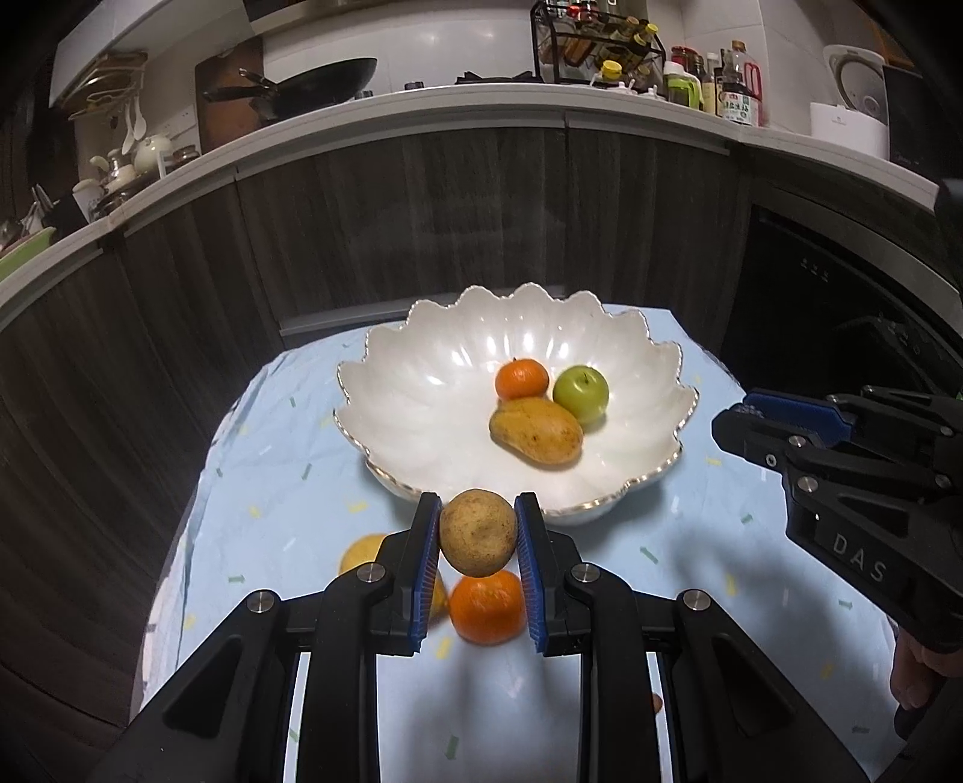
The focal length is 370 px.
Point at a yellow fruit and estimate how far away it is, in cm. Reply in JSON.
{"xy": [360, 550], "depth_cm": 18.6}
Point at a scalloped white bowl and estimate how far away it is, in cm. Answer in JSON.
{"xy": [421, 385], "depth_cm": 35.3}
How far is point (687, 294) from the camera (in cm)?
69.1
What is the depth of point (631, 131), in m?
0.468
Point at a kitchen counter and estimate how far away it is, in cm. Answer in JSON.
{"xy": [481, 103], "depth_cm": 42.7}
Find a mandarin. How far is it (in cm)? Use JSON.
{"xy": [521, 379], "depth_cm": 30.3}
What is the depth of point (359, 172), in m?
0.503
